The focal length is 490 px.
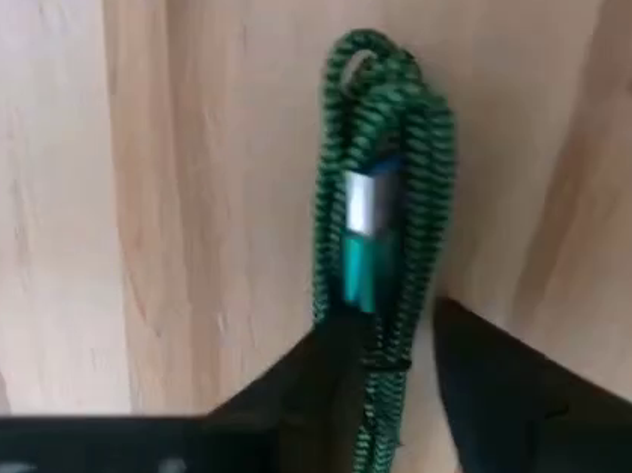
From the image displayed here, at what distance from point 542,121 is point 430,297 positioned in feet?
0.131

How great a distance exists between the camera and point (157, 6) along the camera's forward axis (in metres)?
0.092

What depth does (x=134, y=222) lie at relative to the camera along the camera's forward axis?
112 millimetres

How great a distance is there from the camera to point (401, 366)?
3.91 inches

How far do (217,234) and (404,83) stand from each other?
52 millimetres

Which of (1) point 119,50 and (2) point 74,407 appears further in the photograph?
(2) point 74,407

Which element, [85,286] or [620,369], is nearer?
[620,369]

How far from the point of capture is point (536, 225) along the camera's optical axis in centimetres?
8.8

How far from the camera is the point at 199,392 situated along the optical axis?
12.8 centimetres

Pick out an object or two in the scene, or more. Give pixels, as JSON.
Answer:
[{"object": "coiled green braided USB cable", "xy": [382, 160]}]

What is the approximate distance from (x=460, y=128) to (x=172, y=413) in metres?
0.104

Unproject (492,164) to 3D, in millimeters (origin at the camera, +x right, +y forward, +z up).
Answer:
(32, 86, 13)

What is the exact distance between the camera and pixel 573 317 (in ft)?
0.305

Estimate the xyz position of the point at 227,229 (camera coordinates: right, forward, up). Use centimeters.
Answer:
(-1.9, 10.6, 0.1)

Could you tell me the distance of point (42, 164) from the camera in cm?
11.3

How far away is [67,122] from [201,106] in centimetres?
3.2

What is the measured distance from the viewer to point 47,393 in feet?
0.470
